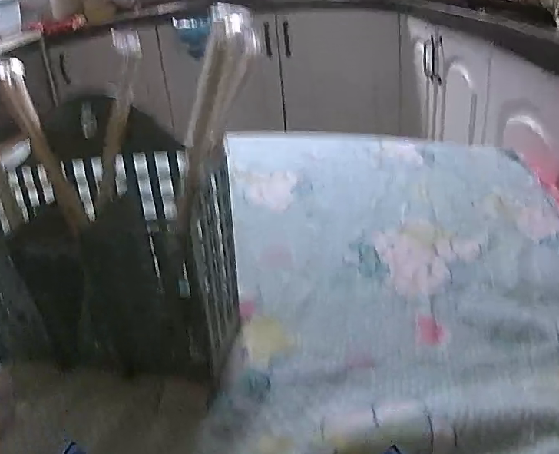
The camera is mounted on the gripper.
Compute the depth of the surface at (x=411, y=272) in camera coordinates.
352 millimetres
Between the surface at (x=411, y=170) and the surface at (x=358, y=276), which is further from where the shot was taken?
the surface at (x=411, y=170)
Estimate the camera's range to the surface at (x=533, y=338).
280 millimetres
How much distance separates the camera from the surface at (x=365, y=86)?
1599 millimetres
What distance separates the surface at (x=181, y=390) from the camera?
259 millimetres
